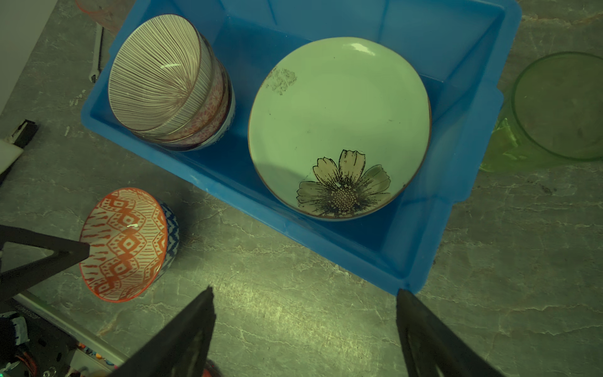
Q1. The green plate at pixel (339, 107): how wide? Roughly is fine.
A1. 196 millimetres

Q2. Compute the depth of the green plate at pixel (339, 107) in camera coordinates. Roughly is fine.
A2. 249 millimetres

